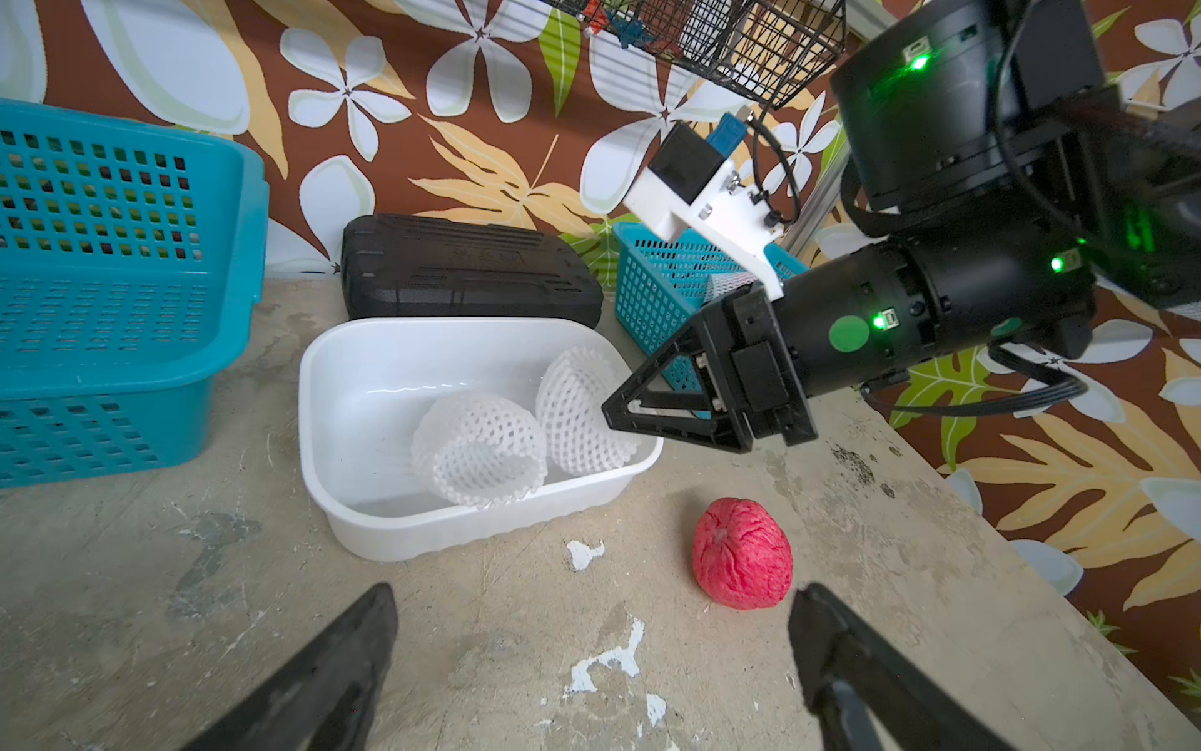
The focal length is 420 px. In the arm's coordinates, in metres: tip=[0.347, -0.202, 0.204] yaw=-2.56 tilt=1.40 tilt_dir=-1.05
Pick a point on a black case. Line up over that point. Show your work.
Black case: pixel (419, 264)
Going straight down, the gripper lands: below the image
Offset right in the image ≈ -0.128 m
Offset up in the image ≈ 0.307 m
Image right, in the arm's axes = (cos(yaw), sin(yaw)) = (cos(-2.56), sin(-2.56)) = (-0.836, -0.549)
Image up, in the arm's axes = (-sin(yaw), cos(yaw)) = (0.549, -0.836)
Move = offset right * image right + offset up * image up = -0.128 * (-0.836, -0.549) + 0.307 * (0.549, -0.836) = (0.276, -0.186) m
Target = tip + move = (0.347, -0.202) + (0.276, -0.186) = (0.623, -0.388) m
Length of the move = sqrt(0.276^2 + (-0.186)^2) = 0.333 m
Lined up already (within 0.02 m)? 0.333 >= 0.02, so no
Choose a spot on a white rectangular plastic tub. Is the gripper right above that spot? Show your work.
White rectangular plastic tub: pixel (377, 368)
Going straight down, the gripper lands: below the image
Offset right in the image ≈ -0.128 m
Offset up in the image ≈ 0.218 m
Image right, in the arm's axes = (cos(yaw), sin(yaw)) = (cos(-2.56), sin(-2.56)) = (-0.836, -0.549)
Image up, in the arm's axes = (-sin(yaw), cos(yaw)) = (0.549, -0.836)
Move = offset right * image right + offset up * image up = -0.128 * (-0.836, -0.549) + 0.218 * (0.549, -0.836) = (0.227, -0.112) m
Target = tip + move = (0.347, -0.202) + (0.227, -0.112) = (0.574, -0.314) m
Length of the move = sqrt(0.227^2 + (-0.112)^2) = 0.253 m
Lined up (within 0.02 m)? 0.253 >= 0.02, so no
